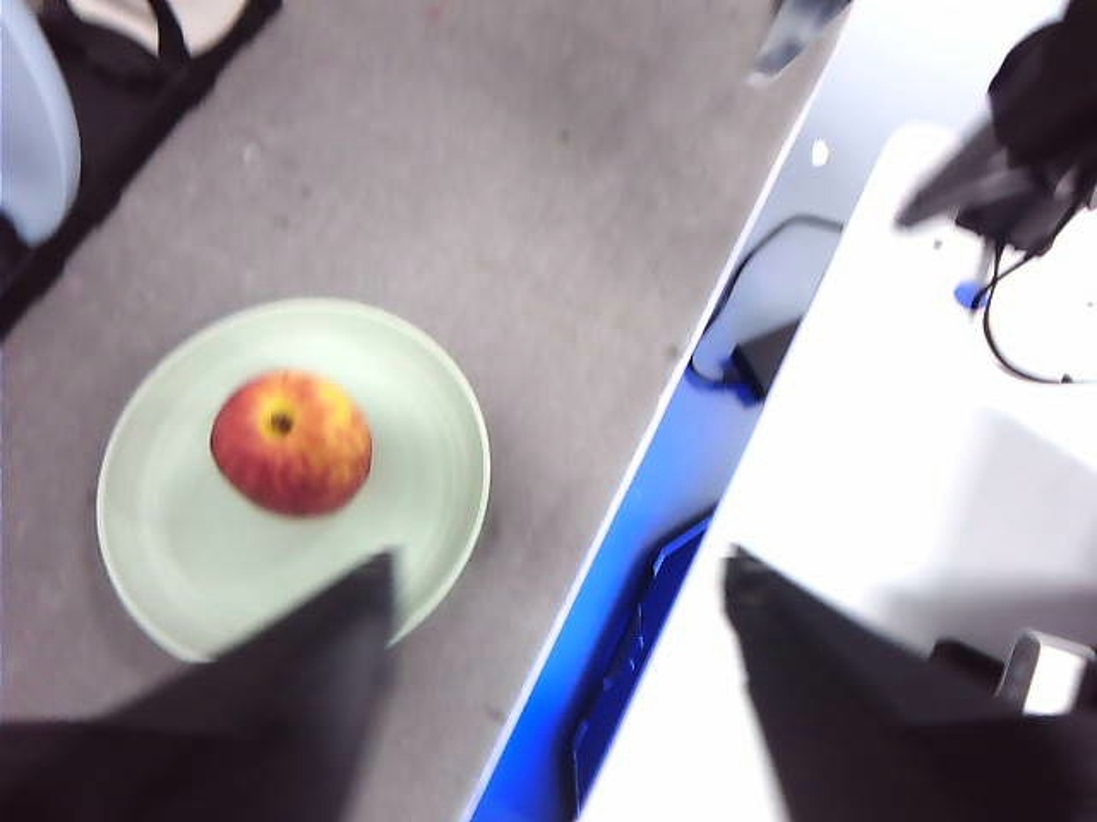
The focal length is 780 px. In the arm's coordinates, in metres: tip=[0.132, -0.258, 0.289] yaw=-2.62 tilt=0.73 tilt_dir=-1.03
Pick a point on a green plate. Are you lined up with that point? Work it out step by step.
Green plate: at (203, 565)
Spot straight below the gripper: (576, 668)
Gap right in the image ≈ -0.193 m
Gap up in the image ≈ 0.052 m
Image right, in the arm's axes = (cos(yaw), sin(yaw)) = (cos(-2.62), sin(-2.62)) = (-0.867, -0.498)
Image up, in the arm's axes = (-sin(yaw), cos(yaw)) = (0.498, -0.867)
Move = gap right × image right + gap up × image up = -0.193 × (-0.867, -0.498) + 0.052 × (0.498, -0.867) = (0.193, 0.051) m
New position = tip + move = (0.132, -0.258) + (0.193, 0.051) = (0.325, -0.207) m
Length of the move = √(0.193² + 0.051²) = 0.200 m
Lined up (within 0.02 m)? 0.200 ≥ 0.02, so no
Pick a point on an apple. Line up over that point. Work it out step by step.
Apple: at (292, 440)
Spot straight below the gripper: (576, 668)
Gap right in the image ≈ -0.133 m
Gap up in the image ≈ 0.101 m
Image right, in the arm's axes = (cos(yaw), sin(yaw)) = (cos(-2.62), sin(-2.62)) = (-0.867, -0.498)
Image up, in the arm's axes = (-sin(yaw), cos(yaw)) = (0.498, -0.867)
Move = gap right × image right + gap up × image up = -0.133 × (-0.867, -0.498) + 0.101 × (0.498, -0.867) = (0.166, -0.021) m
New position = tip + move = (0.132, -0.258) + (0.166, -0.021) = (0.298, -0.279) m
Length of the move = √(0.166² + (-0.021)²) = 0.167 m
Lined up before moving (within 0.02 m)? 0.167 ≥ 0.02, so no
